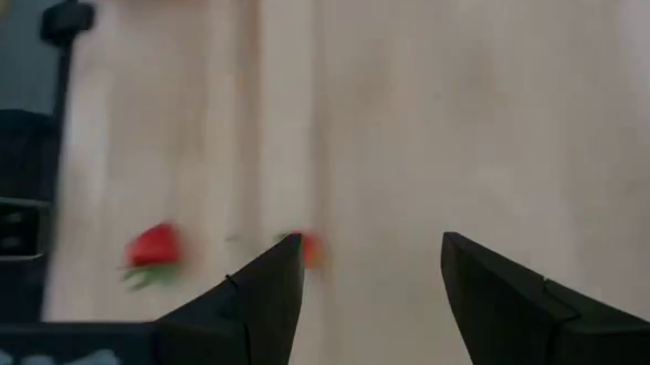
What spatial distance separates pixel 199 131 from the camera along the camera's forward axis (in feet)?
0.922

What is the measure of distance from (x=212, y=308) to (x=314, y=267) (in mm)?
177

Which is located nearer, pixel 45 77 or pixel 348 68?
pixel 348 68

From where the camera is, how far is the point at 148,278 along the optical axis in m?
0.270

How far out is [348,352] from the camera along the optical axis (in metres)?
0.219

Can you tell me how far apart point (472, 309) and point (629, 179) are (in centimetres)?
17.8

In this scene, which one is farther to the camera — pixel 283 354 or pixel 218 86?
pixel 218 86

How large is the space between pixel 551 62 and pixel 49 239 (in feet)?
1.299

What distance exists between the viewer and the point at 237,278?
0.075m

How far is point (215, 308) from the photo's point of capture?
6.2cm

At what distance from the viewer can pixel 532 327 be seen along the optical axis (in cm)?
6.2

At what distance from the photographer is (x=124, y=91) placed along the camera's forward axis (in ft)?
1.019

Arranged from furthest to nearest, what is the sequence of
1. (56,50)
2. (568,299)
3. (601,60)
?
1. (56,50)
2. (601,60)
3. (568,299)

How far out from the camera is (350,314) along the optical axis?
0.732 ft

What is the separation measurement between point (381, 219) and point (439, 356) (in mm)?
87

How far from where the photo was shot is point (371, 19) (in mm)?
257

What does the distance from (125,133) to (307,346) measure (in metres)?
0.225

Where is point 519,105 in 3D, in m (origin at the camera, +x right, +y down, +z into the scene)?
(0.121, -0.048, 0.217)

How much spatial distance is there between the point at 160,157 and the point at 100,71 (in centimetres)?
11.1

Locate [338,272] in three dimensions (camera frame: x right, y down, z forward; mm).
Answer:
(9, 58, 230)

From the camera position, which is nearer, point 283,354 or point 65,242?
point 283,354

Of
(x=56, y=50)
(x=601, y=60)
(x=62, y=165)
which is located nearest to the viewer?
(x=601, y=60)

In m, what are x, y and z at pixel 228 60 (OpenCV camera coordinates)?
(-0.076, -0.096, 0.286)
